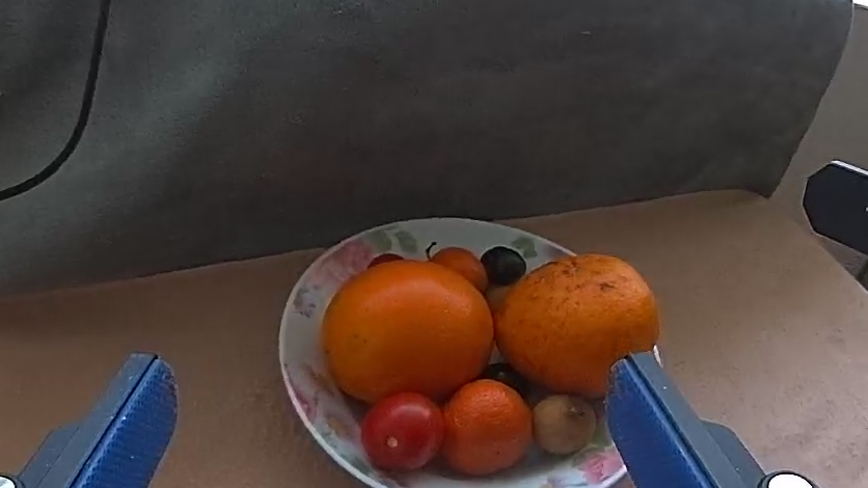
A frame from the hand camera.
The distance from the camera to the red tomato at pixel (x=406, y=423) is 22 centimetres.
Out of the flowered plate and the grey blanket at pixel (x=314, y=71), the one further from the camera is the grey blanket.
The true width of the red tomato at pixel (x=406, y=423) is 3 centimetres.
